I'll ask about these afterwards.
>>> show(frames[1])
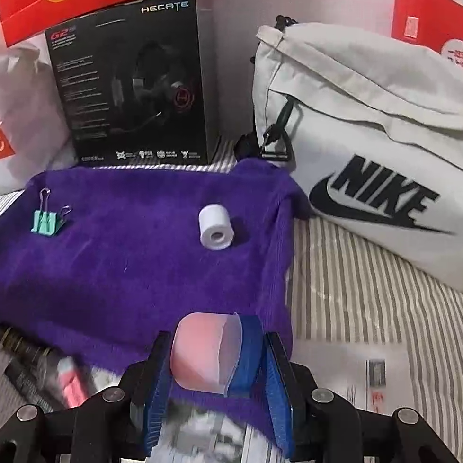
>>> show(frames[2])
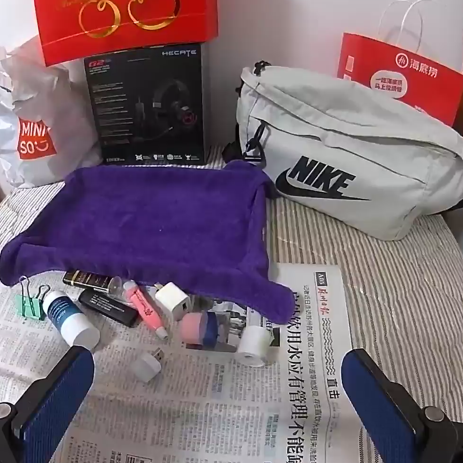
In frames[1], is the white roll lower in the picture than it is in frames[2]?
no
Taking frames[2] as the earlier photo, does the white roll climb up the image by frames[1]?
yes
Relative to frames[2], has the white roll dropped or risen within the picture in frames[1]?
risen
